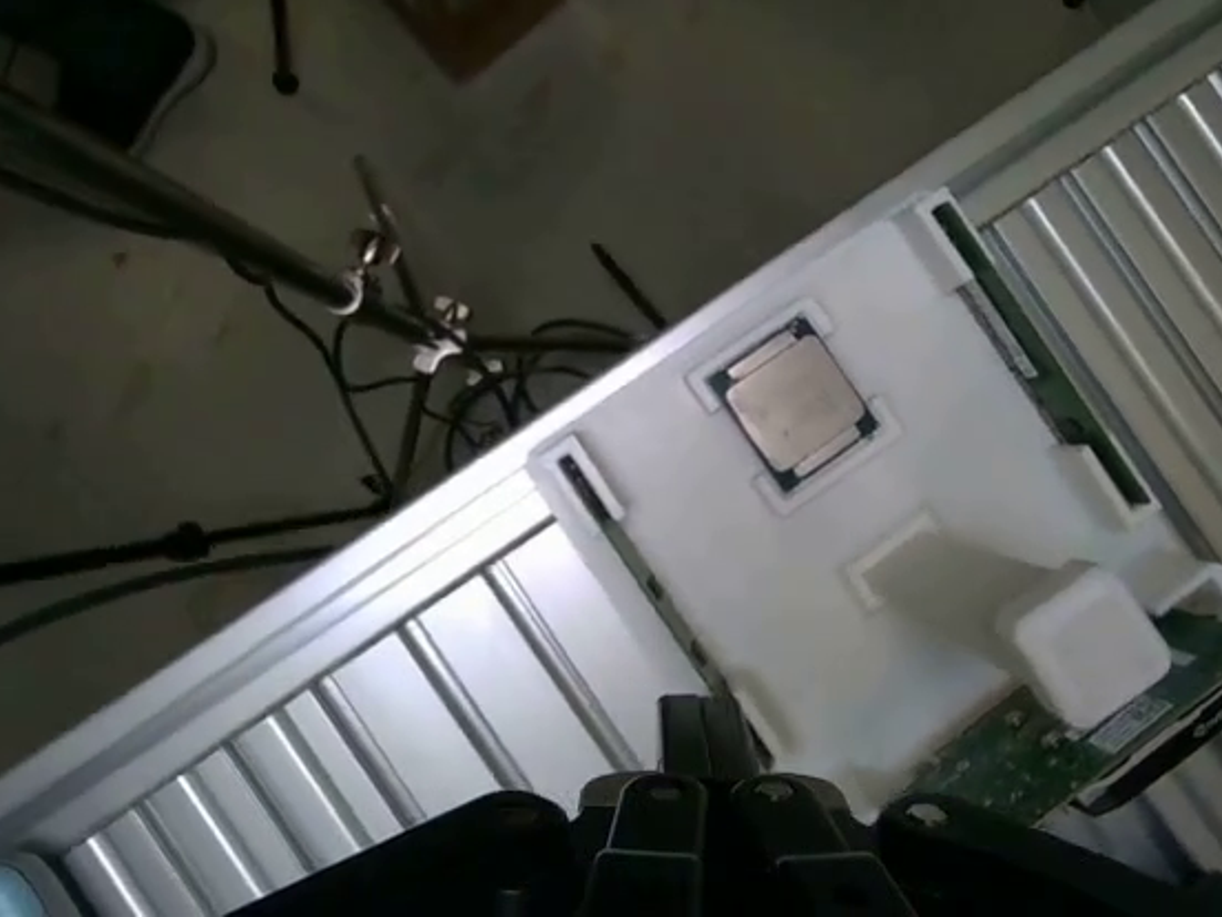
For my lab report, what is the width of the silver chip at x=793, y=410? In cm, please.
Just about 4 cm.
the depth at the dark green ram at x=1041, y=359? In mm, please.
It's about 322 mm away.
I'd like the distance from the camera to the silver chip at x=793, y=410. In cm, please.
It's 33 cm away.
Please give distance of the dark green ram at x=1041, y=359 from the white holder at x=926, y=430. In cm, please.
Straight line: 5 cm.
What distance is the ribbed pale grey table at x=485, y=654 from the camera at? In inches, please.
Around 13 in.
